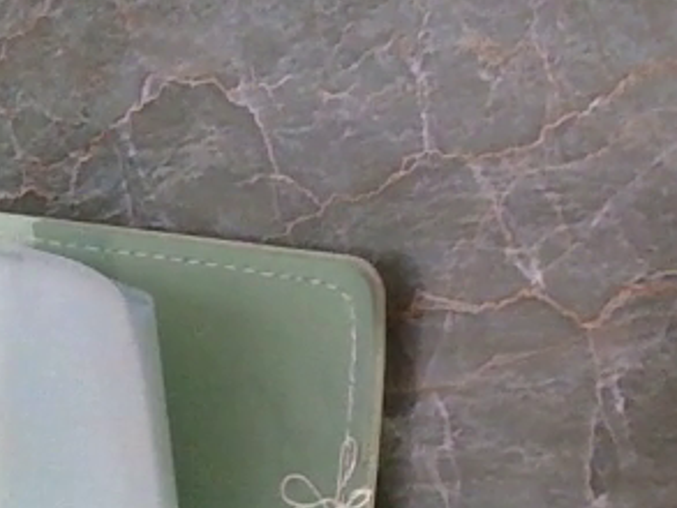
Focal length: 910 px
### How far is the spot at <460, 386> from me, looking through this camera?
Approximately 12.1 cm.

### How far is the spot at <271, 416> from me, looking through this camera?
Approximately 13.2 cm.

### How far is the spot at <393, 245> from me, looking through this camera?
Approximately 12.4 cm.

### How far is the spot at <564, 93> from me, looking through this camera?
Approximately 11.3 cm.

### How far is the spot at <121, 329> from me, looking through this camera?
Approximately 13.4 cm.

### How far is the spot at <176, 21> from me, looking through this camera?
Approximately 13.8 cm.

